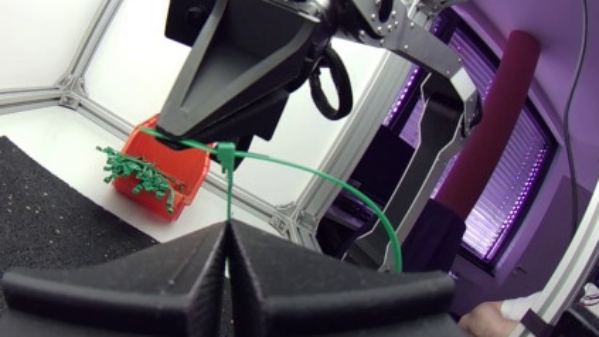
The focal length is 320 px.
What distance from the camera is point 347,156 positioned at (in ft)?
2.791

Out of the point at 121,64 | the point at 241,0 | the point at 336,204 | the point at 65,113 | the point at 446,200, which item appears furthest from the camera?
the point at 446,200

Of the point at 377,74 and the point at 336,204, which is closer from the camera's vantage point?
the point at 377,74

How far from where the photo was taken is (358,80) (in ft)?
2.762

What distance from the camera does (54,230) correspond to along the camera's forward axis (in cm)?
29.6

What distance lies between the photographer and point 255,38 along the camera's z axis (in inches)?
5.42

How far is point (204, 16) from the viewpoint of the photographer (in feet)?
0.573

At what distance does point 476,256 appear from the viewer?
317.1 centimetres

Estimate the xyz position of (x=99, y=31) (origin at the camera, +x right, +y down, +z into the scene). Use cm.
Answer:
(-49.5, -34.8, 64.5)

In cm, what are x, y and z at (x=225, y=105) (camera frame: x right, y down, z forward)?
(-2.7, -2.3, 11.3)

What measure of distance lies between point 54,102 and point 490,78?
11.195ft

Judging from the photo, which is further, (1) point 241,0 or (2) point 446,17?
(2) point 446,17

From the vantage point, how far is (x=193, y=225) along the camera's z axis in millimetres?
567

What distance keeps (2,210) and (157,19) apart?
0.625 metres

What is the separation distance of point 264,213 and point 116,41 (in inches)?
23.74

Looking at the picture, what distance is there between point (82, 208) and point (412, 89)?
281.2 cm

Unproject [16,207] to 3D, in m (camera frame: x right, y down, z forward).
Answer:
(-0.332, 0.057, 0.272)

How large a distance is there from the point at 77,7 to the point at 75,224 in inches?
21.08

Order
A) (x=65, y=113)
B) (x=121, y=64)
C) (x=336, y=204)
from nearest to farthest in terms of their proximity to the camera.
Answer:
(x=65, y=113), (x=121, y=64), (x=336, y=204)

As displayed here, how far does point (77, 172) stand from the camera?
454 millimetres

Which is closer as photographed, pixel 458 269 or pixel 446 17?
pixel 446 17

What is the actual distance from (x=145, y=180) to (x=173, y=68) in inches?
17.70

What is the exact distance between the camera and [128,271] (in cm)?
4.7
